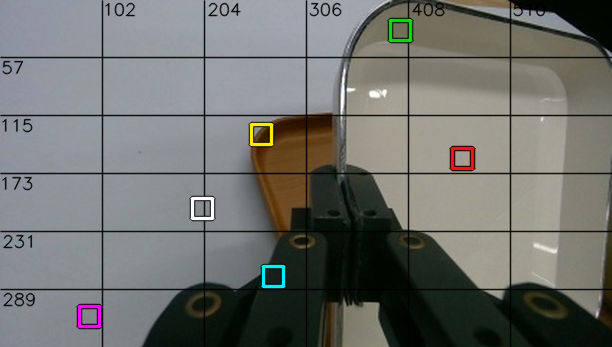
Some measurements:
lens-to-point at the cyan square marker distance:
2.4 inches.
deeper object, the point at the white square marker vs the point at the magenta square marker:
The point at the white square marker.
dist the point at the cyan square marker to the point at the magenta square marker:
4.5 inches.
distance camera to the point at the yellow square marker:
7.6 inches.
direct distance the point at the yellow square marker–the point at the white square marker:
2.3 inches.
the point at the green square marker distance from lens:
6.4 inches.
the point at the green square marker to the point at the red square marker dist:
3.0 inches.
